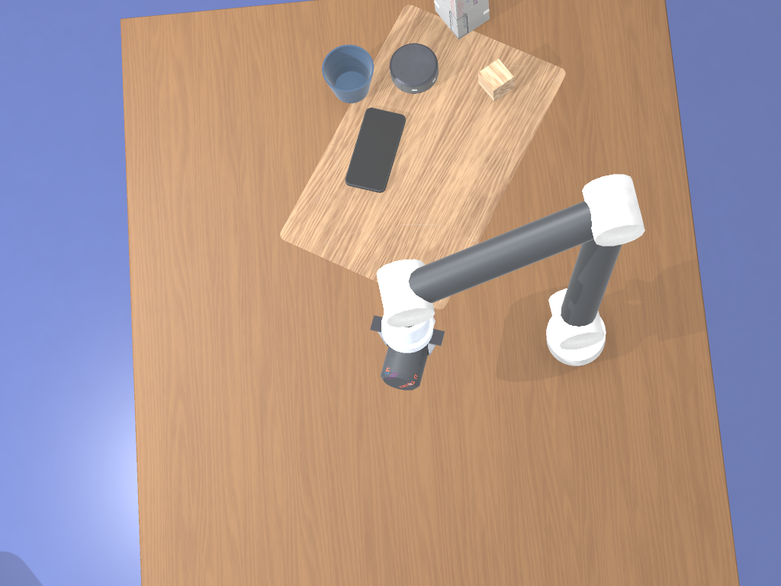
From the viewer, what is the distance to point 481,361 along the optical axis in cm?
401.2

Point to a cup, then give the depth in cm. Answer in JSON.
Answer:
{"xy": [348, 72], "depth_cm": 420.9}

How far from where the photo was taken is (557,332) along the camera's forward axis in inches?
153.76

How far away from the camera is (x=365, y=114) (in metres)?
4.17

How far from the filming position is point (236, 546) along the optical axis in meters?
3.93

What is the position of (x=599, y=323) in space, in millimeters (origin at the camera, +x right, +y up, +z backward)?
(340, -50, -3892)

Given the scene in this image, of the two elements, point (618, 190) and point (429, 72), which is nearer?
point (618, 190)

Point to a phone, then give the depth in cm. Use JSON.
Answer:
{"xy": [375, 149], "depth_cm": 415.0}

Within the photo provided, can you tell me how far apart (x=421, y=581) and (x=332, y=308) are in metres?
0.50

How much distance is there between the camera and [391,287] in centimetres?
364.7

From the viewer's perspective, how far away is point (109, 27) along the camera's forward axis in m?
5.08

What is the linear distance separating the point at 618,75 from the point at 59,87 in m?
1.40

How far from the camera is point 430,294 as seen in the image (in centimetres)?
363.2

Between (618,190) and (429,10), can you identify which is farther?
(429,10)

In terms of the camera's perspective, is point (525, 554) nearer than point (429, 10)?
Yes

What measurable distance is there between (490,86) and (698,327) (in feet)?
1.82

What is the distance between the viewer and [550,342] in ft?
13.06

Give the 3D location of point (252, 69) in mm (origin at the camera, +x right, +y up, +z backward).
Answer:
(-244, 395, -4228)

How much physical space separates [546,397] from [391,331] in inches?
14.37
